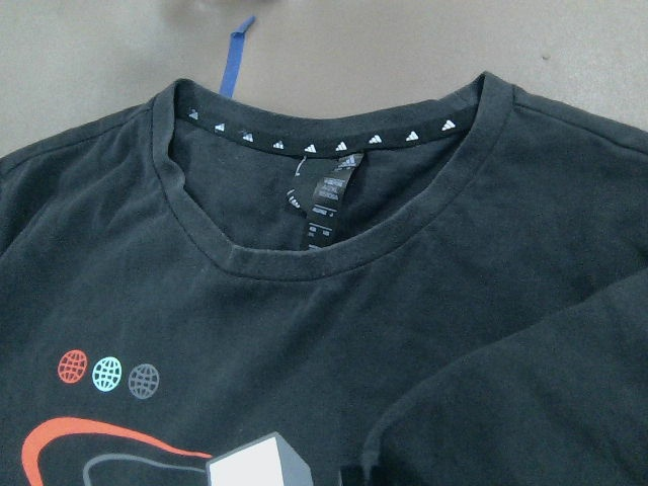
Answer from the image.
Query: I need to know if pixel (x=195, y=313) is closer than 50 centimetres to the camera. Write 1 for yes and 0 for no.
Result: 1
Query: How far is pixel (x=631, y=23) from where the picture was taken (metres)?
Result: Around 0.250 metres.
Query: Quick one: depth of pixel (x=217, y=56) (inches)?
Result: Around 12.0 inches.
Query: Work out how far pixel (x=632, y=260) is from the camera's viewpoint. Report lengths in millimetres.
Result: Around 212 millimetres.
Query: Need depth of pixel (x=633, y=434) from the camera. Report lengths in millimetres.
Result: Around 183 millimetres.
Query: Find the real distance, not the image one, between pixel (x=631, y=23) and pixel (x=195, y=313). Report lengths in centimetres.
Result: Around 28.0 centimetres.
